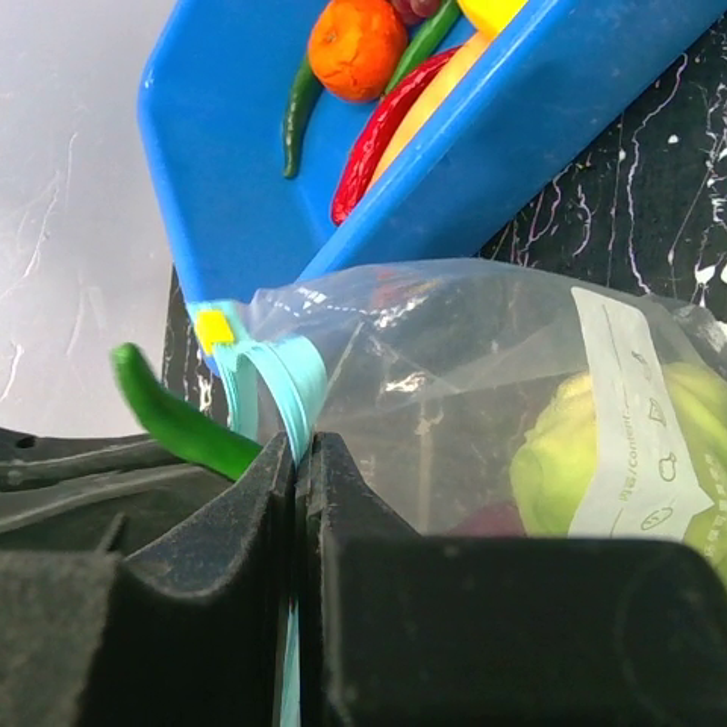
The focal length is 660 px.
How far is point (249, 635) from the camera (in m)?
0.072
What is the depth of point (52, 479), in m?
0.208
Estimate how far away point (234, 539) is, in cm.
8.6
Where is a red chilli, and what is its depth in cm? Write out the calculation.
Pixel: (391, 109)
Edges: (330, 213), (428, 60)
Size in the image = √((428 − 330)² + (213 − 60)²) = 182 px
Actual size ≈ 12.2 cm
Depth = focal length × actual size / size in the image = 660 × 12.2 / 182 = 44.2 cm
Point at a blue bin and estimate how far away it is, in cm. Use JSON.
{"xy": [583, 52], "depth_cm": 28.7}
